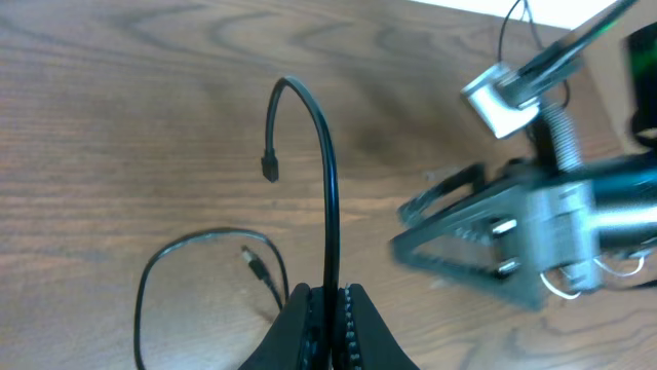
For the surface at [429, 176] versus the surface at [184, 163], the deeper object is the surface at [429, 176].
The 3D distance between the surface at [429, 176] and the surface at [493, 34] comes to 360 millimeters.
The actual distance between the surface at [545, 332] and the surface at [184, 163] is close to 523 millimeters.
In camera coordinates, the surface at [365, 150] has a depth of 434 millimeters.
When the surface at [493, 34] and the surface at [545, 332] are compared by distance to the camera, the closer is the surface at [545, 332].
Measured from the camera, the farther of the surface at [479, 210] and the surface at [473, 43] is the surface at [473, 43].
